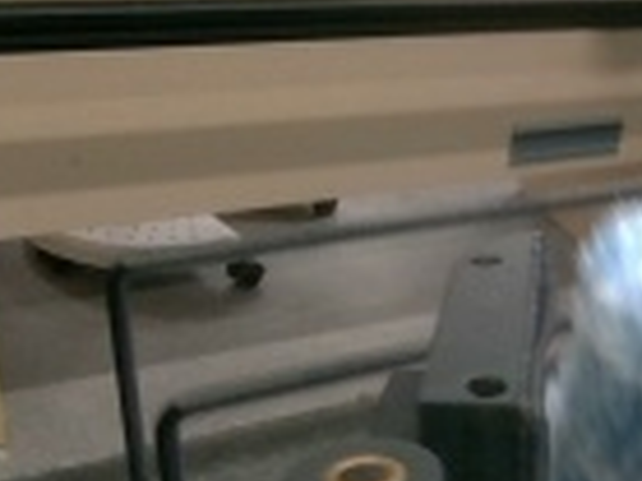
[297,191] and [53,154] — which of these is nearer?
[53,154]

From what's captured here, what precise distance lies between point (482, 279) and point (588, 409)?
2.9 centimetres

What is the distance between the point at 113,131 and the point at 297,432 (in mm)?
520

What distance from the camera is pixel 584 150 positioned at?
1.670m

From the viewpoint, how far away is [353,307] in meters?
1.886

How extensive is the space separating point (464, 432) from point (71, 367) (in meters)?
1.703

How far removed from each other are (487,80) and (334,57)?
0.821 feet

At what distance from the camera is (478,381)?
0.260ft

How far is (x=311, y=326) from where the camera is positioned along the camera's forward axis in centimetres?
183.3

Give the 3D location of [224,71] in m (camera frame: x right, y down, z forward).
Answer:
(-0.122, -0.227, 1.420)

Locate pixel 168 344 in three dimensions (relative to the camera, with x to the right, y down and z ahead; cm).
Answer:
(-24.3, 17.5, 177.5)

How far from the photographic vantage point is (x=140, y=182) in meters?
1.454

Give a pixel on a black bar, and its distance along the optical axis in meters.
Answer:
(219, 25), 1.024 meters

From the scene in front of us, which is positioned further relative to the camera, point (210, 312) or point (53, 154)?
point (210, 312)

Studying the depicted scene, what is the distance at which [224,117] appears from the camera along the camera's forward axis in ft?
4.755

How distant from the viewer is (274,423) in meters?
1.599

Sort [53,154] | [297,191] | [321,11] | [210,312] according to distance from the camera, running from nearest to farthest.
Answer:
[321,11], [53,154], [297,191], [210,312]

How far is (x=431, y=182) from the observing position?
5.263 feet

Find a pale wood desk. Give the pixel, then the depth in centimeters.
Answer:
[334, 71], 147.0 centimeters
